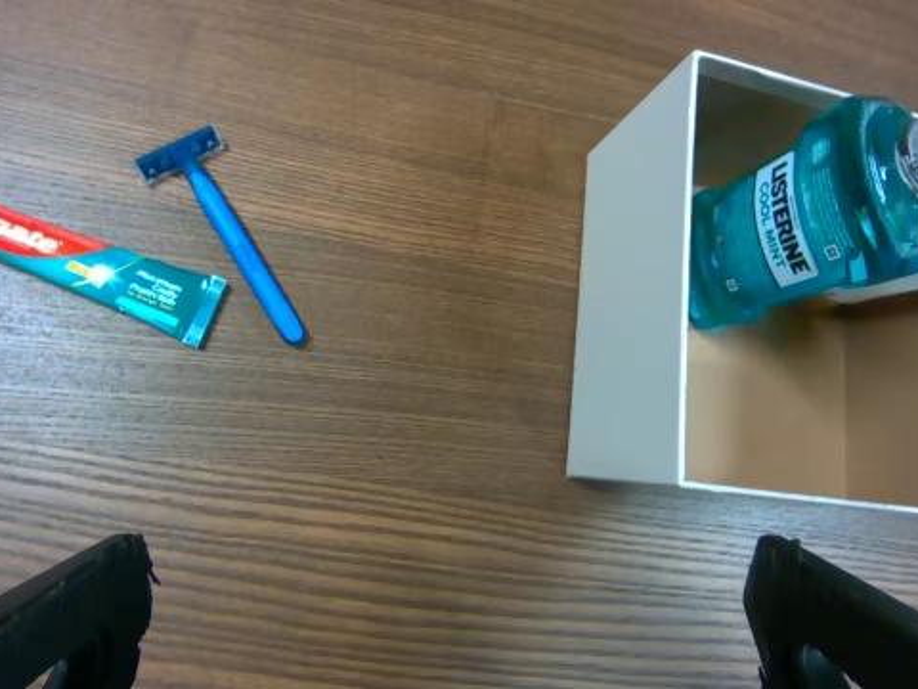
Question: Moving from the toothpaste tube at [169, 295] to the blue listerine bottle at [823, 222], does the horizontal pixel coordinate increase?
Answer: yes

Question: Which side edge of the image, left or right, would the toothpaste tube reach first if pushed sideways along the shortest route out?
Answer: left

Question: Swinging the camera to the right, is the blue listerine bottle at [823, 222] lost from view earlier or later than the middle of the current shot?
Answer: later

